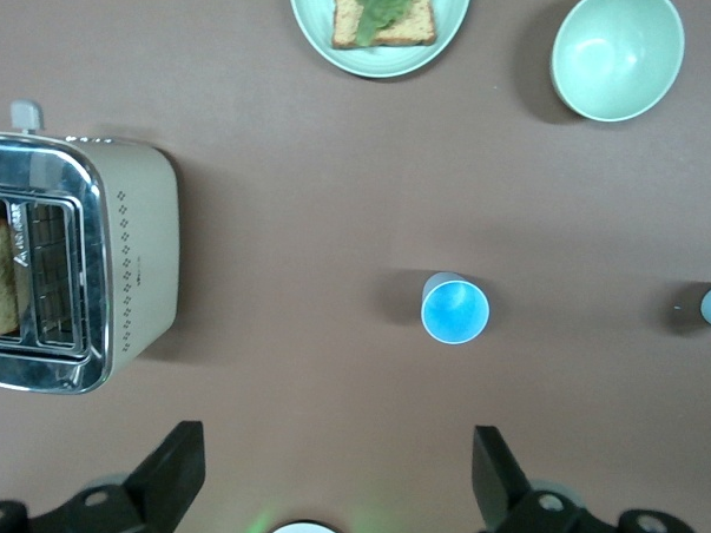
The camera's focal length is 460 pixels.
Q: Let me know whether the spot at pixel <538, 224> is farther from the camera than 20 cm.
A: Yep.
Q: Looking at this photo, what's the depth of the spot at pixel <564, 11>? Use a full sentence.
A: The distance from the camera to the spot at pixel <564, 11> is 52.0 cm.
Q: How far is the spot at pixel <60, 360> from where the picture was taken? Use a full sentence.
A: The distance from the camera to the spot at pixel <60, 360> is 45.6 cm.
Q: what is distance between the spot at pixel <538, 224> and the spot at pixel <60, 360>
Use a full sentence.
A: As the crow flies, the spot at pixel <538, 224> to the spot at pixel <60, 360> is 55.9 cm.
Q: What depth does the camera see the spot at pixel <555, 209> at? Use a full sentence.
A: The spot at pixel <555, 209> is at a depth of 57.2 cm.
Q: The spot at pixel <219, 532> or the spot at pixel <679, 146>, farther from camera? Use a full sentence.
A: Seen from the camera, of the spot at pixel <219, 532> and the spot at pixel <679, 146> the further one is the spot at pixel <219, 532>.
